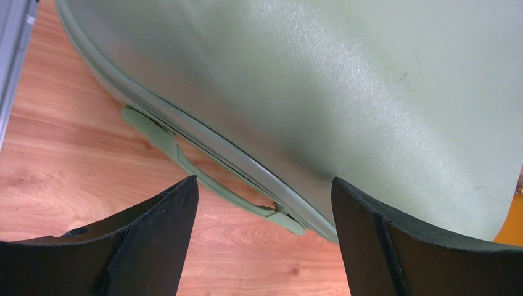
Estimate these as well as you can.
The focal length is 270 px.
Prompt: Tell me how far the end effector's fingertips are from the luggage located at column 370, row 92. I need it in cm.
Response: I'd put it at 7.3 cm.

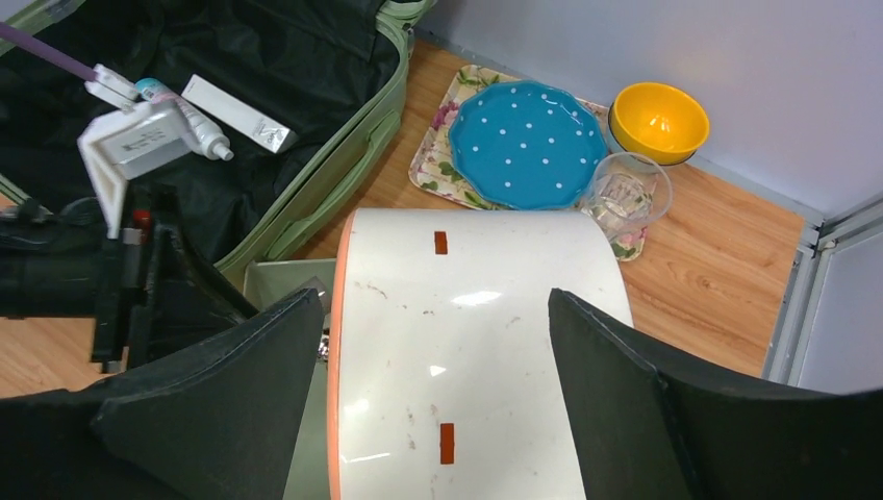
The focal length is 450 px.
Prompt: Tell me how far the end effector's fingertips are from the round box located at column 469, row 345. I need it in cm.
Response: I'd put it at 10.2 cm.

